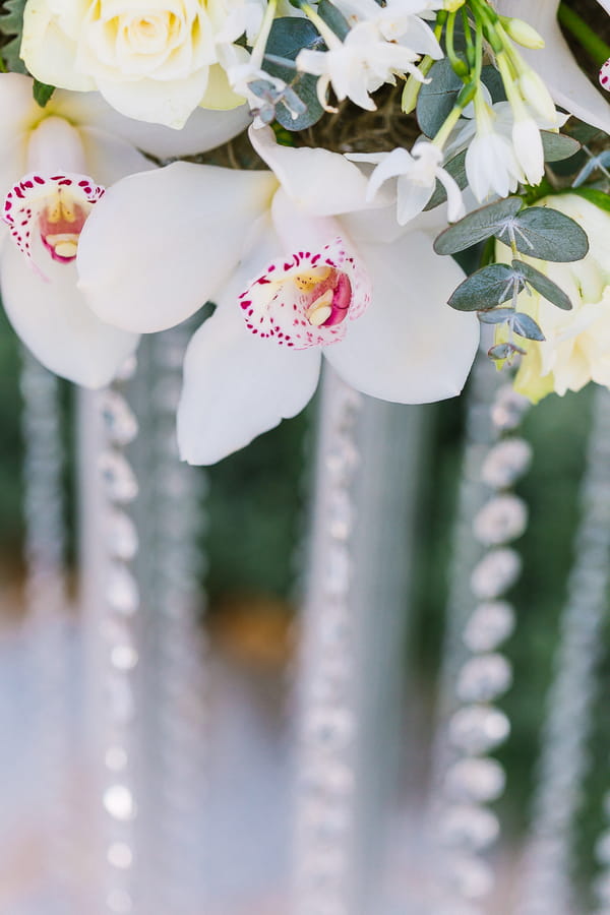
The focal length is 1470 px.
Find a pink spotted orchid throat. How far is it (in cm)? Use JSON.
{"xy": [307, 297], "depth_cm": 33.5}
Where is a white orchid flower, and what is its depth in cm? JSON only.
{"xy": [273, 290], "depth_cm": 33.1}
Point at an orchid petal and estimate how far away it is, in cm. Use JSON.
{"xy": [239, 379], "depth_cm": 35.2}
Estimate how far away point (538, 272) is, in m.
0.326
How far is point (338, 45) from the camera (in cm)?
30.7
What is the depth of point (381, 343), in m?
0.351
